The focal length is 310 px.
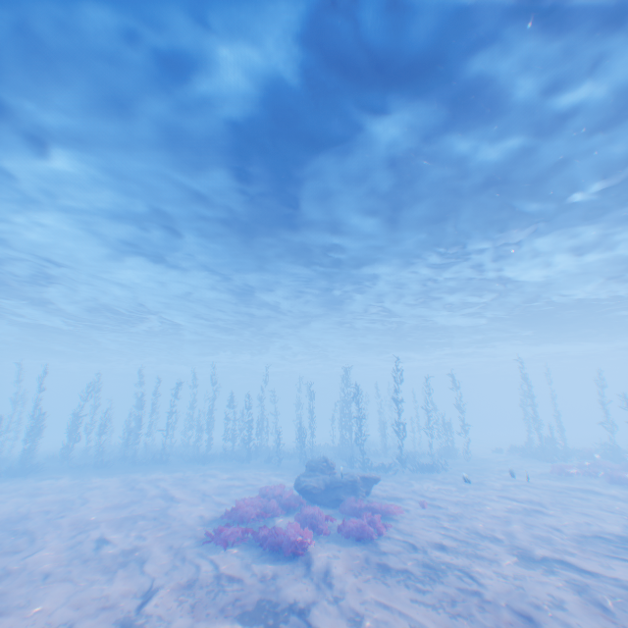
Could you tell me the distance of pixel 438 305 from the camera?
27.2 m

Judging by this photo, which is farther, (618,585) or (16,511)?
(16,511)

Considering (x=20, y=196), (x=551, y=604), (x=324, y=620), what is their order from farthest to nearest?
(x=20, y=196)
(x=551, y=604)
(x=324, y=620)

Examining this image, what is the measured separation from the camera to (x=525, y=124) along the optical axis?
9906 mm

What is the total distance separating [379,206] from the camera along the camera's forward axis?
45.5ft

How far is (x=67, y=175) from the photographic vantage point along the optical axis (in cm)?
1191

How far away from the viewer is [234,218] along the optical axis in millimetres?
14656

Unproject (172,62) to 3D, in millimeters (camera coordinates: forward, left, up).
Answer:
(8078, 3648, 6475)

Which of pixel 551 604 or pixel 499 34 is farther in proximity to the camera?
pixel 499 34

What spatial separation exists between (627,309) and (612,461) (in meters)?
13.8

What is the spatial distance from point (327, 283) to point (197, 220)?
1006cm

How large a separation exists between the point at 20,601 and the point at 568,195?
21.8m

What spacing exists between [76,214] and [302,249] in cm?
1075

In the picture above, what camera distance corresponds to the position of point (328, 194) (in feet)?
43.0

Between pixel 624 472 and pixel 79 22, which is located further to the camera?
pixel 624 472

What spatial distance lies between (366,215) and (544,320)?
27841mm

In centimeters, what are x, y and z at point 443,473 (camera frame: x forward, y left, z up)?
(2108, -866, -1070)

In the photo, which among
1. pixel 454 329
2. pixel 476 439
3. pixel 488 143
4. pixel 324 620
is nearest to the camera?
pixel 324 620

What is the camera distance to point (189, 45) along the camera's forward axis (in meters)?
7.71

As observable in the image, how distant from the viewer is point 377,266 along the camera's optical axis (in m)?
19.7

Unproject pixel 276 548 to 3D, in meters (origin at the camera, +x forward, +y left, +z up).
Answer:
(9.59, 1.15, -7.15)

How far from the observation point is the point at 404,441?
42.7 metres

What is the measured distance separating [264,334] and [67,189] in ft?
84.4
